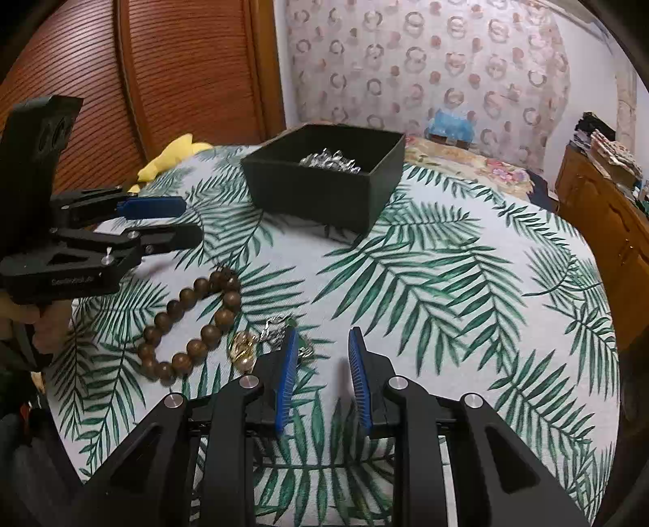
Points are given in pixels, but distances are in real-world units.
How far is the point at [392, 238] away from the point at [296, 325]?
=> 108 mm
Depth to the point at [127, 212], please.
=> 148 mm
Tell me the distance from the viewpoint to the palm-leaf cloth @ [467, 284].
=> 164 mm
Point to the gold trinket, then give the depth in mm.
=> [242, 345], 141 mm
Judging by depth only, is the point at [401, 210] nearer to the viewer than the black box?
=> no
